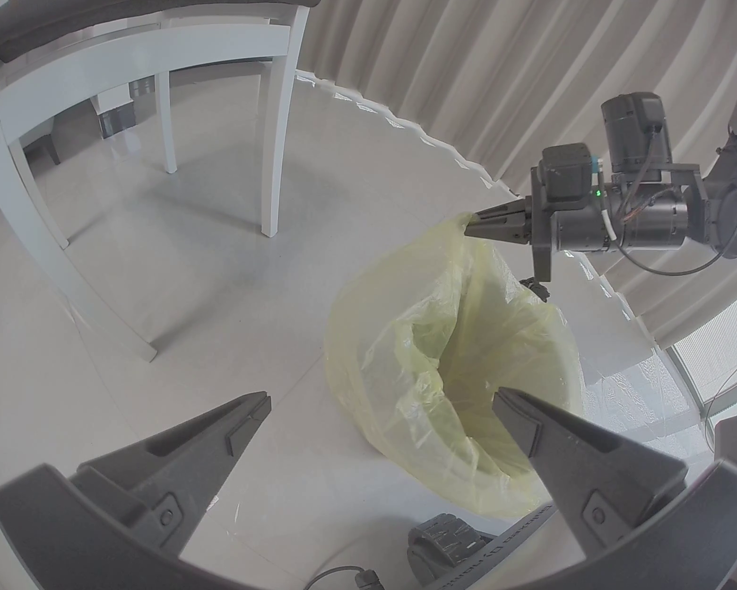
[request] Compute the norm of the vector from the spot at 151,242 to the spot at 267,363. (in cm)
[reply] ~35.6 centimeters
[request] How far back from the lens is the spot at 591,281 in cm?
[reply] ~100.1 centimeters
[request] For this image, determine the depth of the spot at 276,136. (in cm)
[reply] ~31.8 centimeters
[request] The spot at 242,96 — depth in cm?
[reply] ~85.0 centimeters
[request] How far from the camera would you say the spot at 267,363 is in cm?
[reply] ~37.6 centimeters
[request] I'm checking: the spot at 572,99 further than 50 centimeters from the camera? (Y/N)
[reply] Y
[request] Find the difference in distance from the camera, the spot at 151,242 versus the spot at 491,232. (in cm)
[reply] ~17.4 centimeters
[request] Not the pixel distance, the real one: how far is the spot at 276,136 from the spot at 491,232 in cm?
[reply] ~33.7 centimeters
